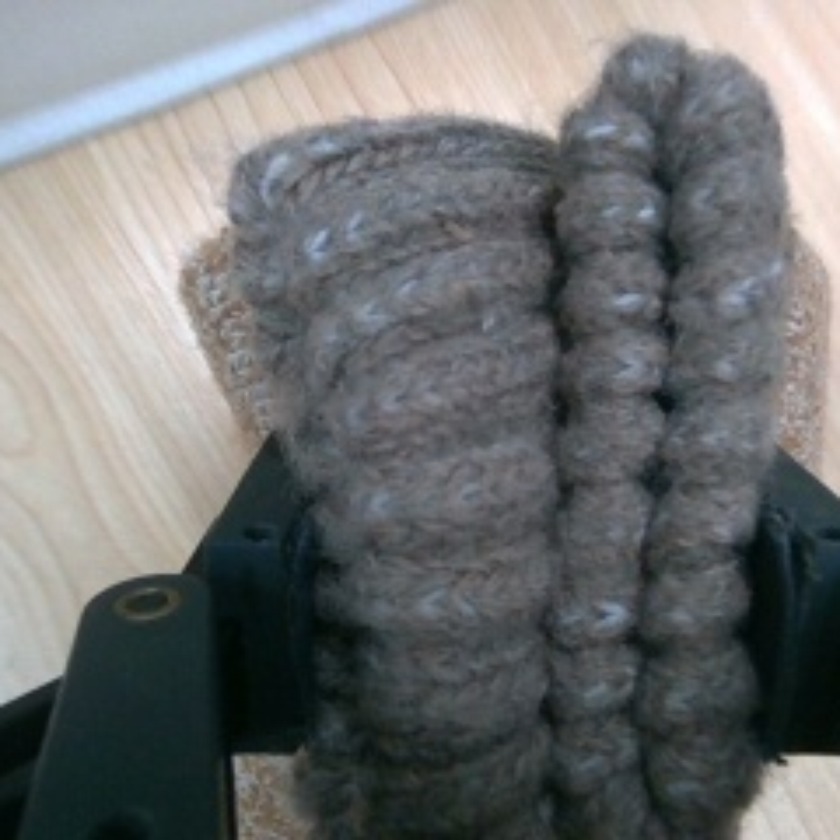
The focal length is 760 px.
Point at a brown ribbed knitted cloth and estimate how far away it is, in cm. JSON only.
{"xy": [488, 295], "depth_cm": 8.0}
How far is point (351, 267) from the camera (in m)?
0.080
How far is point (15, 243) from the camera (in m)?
0.189
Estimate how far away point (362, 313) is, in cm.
7.8
